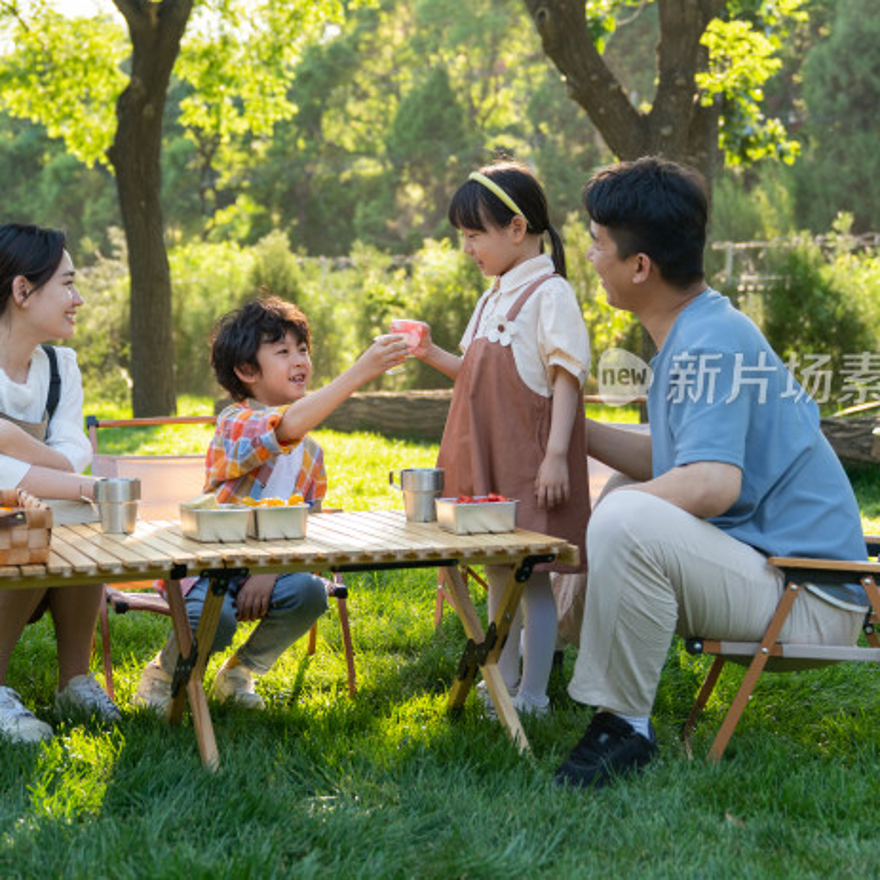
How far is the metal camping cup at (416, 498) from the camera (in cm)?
336.1
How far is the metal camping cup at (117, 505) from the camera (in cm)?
321.9
